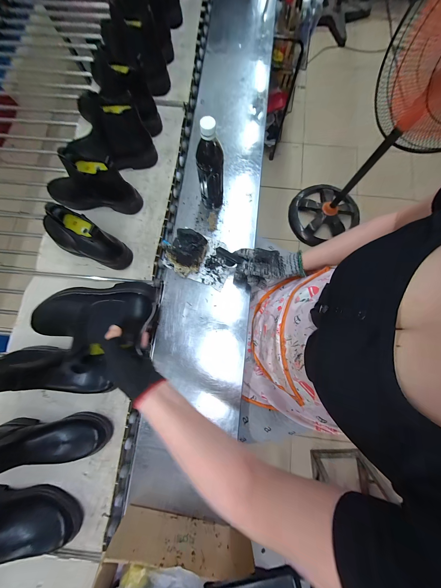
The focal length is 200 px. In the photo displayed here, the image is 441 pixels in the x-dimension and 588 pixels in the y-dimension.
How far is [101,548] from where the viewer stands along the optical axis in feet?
1.44

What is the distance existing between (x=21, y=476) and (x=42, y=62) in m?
1.34

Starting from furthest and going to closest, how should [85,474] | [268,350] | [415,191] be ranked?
[415,191]
[85,474]
[268,350]

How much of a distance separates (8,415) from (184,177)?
2.522 feet

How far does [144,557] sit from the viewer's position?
1.076ft

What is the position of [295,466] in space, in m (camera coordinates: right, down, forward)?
(0.380, 0.873, 0.990)

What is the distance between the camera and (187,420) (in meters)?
0.28

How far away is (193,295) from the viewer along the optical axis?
1.684 feet

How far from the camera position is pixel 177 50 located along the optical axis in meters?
0.69

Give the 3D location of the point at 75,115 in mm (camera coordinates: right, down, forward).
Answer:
(-491, -603, 661)

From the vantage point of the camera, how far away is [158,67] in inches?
25.33

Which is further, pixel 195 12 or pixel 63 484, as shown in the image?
pixel 195 12

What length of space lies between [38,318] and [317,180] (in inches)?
74.03

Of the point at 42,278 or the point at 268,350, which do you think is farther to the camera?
the point at 42,278

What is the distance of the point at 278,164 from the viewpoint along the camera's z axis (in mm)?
1450

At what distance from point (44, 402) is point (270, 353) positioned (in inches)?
22.61

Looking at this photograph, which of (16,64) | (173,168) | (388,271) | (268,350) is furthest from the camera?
(16,64)

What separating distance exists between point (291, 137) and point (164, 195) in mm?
1251

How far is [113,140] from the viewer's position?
546 millimetres

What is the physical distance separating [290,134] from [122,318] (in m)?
1.63

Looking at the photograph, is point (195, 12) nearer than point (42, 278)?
No

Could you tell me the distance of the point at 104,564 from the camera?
0.32 metres

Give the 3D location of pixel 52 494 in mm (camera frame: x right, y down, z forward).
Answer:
(-380, 454, 442)
